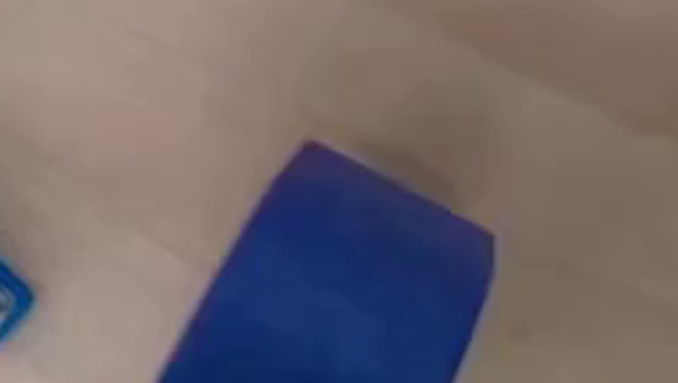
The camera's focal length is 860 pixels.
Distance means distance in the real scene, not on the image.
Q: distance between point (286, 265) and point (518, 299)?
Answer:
49 millimeters
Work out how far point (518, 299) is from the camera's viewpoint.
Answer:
127 millimeters
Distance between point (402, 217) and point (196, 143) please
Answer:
41 millimeters
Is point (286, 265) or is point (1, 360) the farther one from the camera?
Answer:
point (1, 360)
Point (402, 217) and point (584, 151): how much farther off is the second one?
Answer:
20 millimeters
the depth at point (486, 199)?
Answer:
124 millimeters
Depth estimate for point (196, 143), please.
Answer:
128 millimeters
